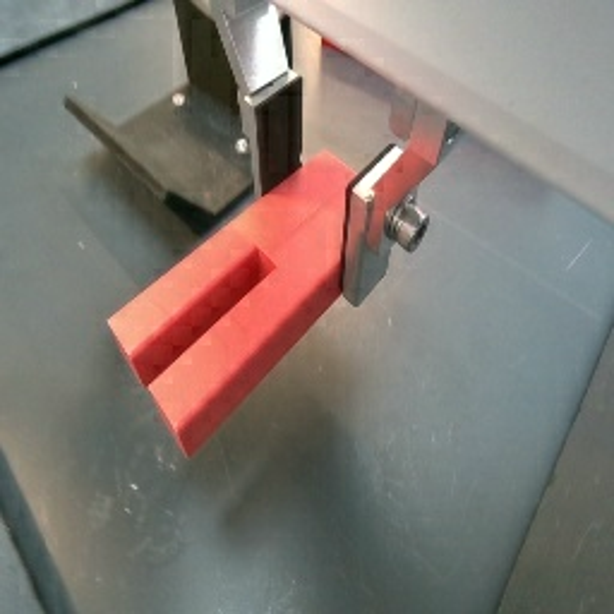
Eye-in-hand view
ok so point (27, 581) and point (63, 70), which one is further away from the camera in this shot -> point (63, 70)
Would you say point (416, 356) is behind point (289, 574), depth-wise, from the camera's view? Answer yes or no. -> yes
If I'm looking through this camera, how far away is point (485, 428), in centimeters? Just the number. -> 17.3
Please tell me the depth of point (538, 555) as seen from the camera. (Unit: centimeters) Just the number. -> 13.5
I'd like to know the distance between point (200, 286) and point (63, 70). (Unit: centimeters) Just the number. -> 33.3
